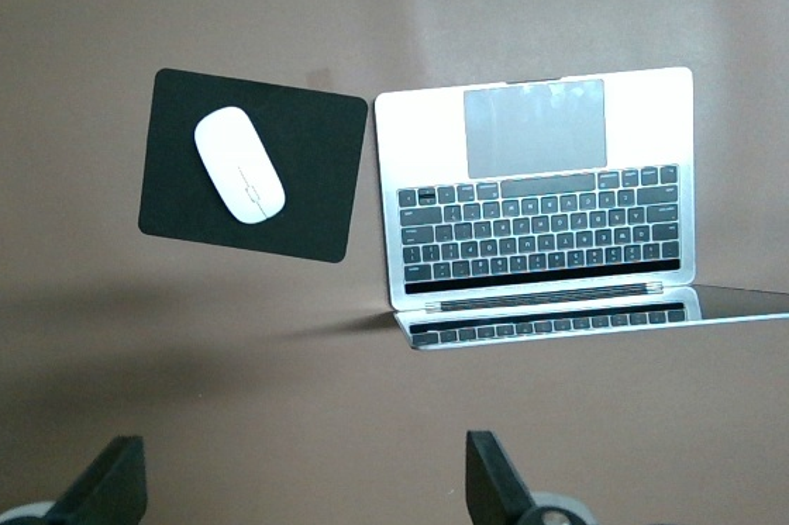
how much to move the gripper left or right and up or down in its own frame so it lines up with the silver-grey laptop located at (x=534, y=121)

right: 19.2cm and up: 14.3cm

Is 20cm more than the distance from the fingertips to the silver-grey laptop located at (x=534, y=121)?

nope

